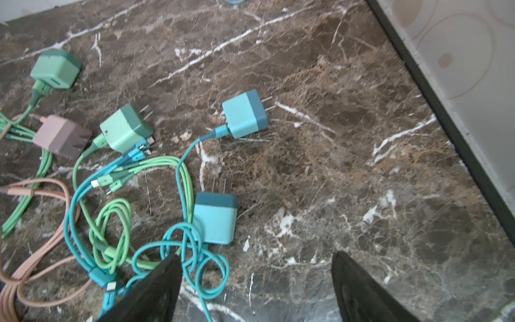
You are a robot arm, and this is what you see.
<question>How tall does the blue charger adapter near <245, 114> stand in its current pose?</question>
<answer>2.7 cm</answer>
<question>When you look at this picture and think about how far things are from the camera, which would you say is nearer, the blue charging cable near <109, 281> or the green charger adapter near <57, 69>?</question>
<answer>the blue charging cable</answer>
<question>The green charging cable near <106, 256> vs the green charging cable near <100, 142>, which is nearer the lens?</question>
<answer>the green charging cable near <106, 256></answer>
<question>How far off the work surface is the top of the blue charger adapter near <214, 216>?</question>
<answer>2.5 cm</answer>
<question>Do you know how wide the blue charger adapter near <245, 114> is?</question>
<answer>4.4 cm</answer>
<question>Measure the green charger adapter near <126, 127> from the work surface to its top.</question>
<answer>2.7 cm</answer>
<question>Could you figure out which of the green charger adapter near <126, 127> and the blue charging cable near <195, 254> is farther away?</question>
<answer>the green charger adapter</answer>
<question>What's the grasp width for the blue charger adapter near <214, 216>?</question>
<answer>4.3 cm</answer>
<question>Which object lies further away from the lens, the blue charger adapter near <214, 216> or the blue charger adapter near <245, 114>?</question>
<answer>the blue charger adapter near <245, 114></answer>
